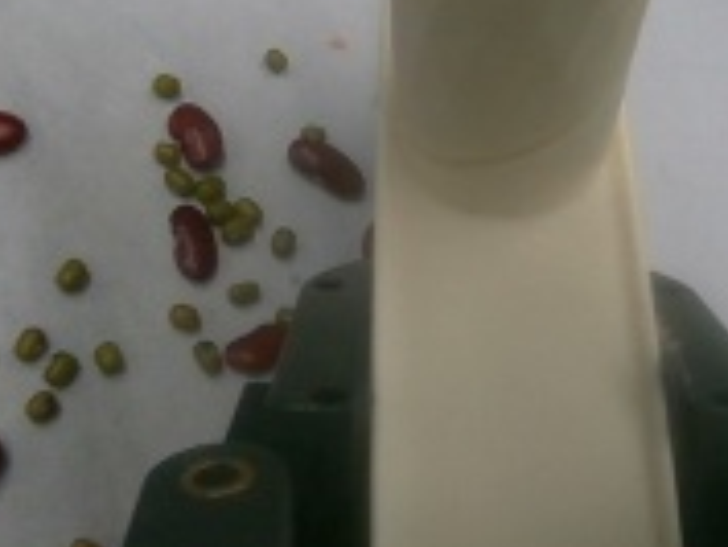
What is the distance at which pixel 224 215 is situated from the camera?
16.5 cm

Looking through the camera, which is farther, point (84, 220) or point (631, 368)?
point (84, 220)

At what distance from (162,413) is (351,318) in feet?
0.199

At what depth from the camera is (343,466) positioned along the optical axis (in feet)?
0.262

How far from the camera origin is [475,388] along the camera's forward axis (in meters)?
0.083

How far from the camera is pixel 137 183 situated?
0.538ft

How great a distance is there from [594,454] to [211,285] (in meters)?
0.094

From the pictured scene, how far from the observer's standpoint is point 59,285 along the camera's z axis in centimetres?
14.9

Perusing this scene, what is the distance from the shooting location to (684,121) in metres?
0.229

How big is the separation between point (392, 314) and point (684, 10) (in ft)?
0.663

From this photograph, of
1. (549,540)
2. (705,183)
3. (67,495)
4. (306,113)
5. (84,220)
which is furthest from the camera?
(705,183)

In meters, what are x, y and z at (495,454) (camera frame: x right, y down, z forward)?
(0.012, 0.016, 0.079)

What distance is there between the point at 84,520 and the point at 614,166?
0.301 feet

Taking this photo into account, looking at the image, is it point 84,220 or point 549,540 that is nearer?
point 549,540

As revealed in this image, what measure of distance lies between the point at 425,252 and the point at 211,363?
0.224ft

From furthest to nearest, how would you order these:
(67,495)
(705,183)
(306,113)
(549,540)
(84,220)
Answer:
(705,183) → (306,113) → (84,220) → (67,495) → (549,540)

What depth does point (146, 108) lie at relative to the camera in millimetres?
172

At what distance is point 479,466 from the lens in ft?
0.259

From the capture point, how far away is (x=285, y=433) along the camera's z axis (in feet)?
0.266

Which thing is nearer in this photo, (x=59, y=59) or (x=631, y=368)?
(x=631, y=368)

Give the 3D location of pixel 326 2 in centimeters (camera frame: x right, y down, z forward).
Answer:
(-0.8, -6.0, 20.2)

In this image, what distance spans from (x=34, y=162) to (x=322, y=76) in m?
0.062

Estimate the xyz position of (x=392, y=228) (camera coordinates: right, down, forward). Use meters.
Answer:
(0.003, -0.005, 0.095)
